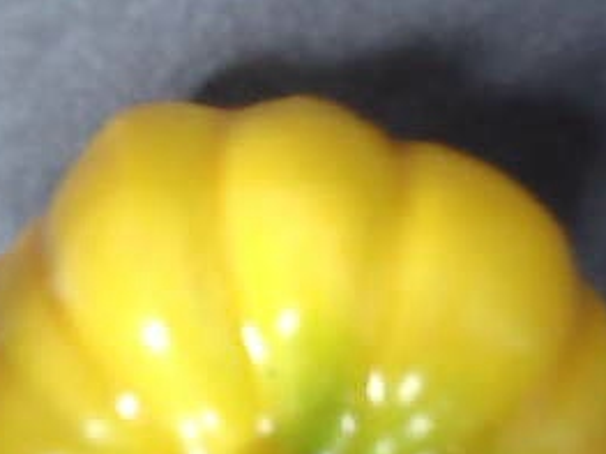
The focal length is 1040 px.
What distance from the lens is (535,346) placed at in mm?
99

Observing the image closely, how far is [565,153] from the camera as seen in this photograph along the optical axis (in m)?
0.139

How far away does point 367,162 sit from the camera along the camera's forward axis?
10.1 centimetres

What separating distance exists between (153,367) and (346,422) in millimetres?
19

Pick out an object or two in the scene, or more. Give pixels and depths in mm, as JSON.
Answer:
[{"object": "pumpkin", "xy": [298, 399], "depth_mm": 96}]

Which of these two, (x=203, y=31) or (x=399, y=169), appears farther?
(x=203, y=31)

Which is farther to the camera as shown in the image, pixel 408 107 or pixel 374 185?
pixel 408 107

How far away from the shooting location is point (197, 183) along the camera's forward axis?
101 mm

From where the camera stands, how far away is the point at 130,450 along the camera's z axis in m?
0.097

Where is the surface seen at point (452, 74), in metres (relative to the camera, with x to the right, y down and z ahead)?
(0.020, -0.020, 0.136)

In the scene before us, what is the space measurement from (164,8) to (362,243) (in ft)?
0.178

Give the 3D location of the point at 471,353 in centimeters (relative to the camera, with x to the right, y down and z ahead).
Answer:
(1.5, 1.2, 9.7)

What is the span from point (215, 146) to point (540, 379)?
39 millimetres

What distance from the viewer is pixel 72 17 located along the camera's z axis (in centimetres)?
13.6

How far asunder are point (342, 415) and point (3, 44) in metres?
0.073

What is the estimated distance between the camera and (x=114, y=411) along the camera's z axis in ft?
0.320

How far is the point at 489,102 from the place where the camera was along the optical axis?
0.137 metres

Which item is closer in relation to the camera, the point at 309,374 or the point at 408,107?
the point at 309,374
